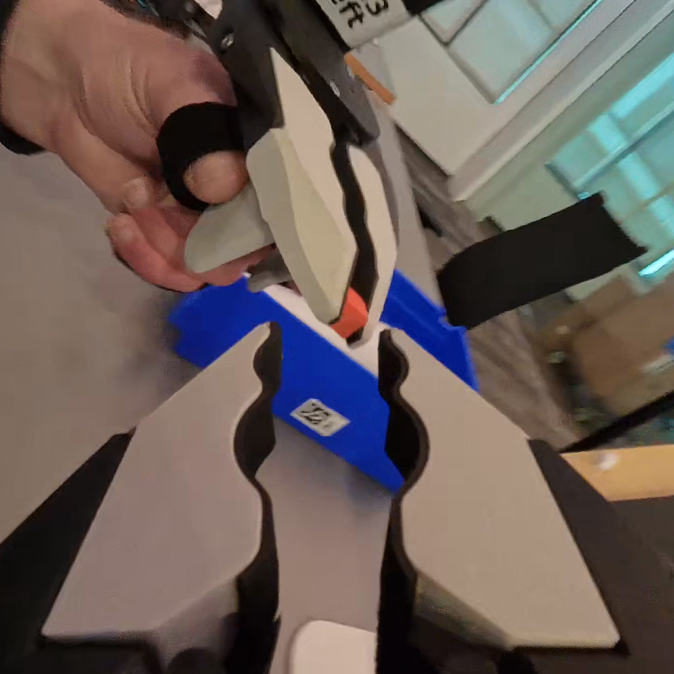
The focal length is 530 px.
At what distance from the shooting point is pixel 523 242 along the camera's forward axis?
141.8 cm

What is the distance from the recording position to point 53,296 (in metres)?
0.379

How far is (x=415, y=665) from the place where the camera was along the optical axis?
34.0 centimetres

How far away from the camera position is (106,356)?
377mm

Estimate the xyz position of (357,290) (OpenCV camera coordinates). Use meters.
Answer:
(0.006, -0.012, 0.166)

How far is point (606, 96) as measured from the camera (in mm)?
4857

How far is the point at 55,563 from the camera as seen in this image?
0.221 ft

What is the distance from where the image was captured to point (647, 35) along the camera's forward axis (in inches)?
183.39

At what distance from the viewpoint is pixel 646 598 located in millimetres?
65

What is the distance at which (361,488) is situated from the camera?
1.587 ft
